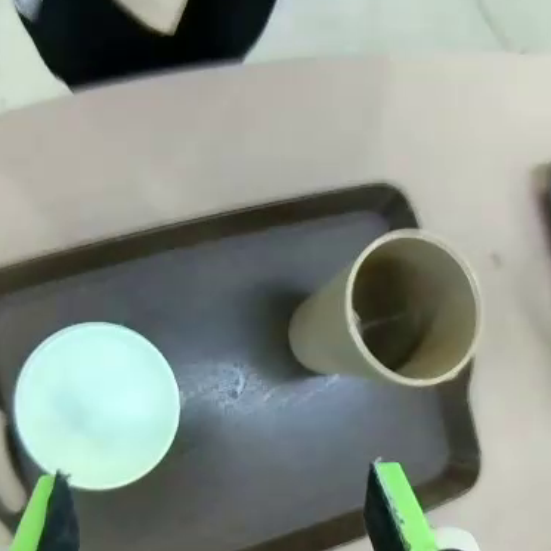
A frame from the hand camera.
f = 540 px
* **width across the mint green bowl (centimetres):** 11.7
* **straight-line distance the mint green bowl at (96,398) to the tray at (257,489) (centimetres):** 15.1
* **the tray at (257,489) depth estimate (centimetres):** 42.4
